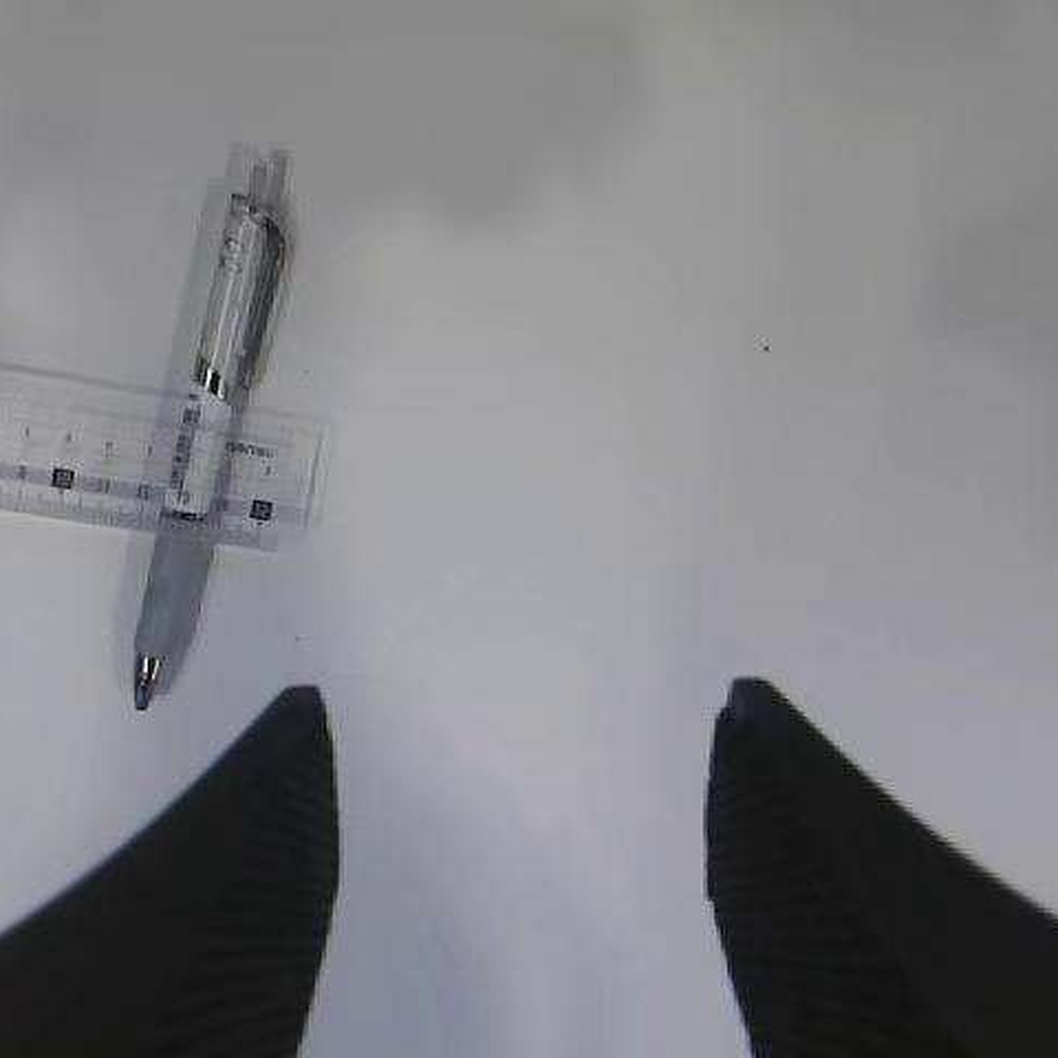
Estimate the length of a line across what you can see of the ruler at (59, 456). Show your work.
True span ≈ 3.8 cm
Opposite edges: (49, 516), (74, 375)
Span in the image = √((74 - 49)² + (516 - 375)²) = 143 px
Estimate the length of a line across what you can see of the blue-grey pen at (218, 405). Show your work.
True span ≈ 14.8 cm
Opposite edges: (156, 694), (272, 160)
Span in the image = √((272 - 156)² + (694 - 160)²) = 546 px
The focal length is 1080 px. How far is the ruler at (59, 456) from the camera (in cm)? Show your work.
Depth = focal length · true span / span in the image = 1080 · 3.8 / 143 = 28.7 cm
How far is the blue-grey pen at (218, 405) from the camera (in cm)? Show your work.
Depth = focal length · true span / span in the image = 1080 · 14.8 / 546 = 29.3 cm
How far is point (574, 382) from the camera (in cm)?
30.2
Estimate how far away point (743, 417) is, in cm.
30.8
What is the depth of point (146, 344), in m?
0.29
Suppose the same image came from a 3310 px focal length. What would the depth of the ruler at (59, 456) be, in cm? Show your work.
Depth = focal length · true span / span in the image = 3310 · 3.8 / 143 = 88.0 cm
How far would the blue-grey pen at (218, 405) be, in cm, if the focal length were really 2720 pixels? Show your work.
Depth = focal length · true span / span in the image = 2720 · 14.8 / 546 = 73.7 cm
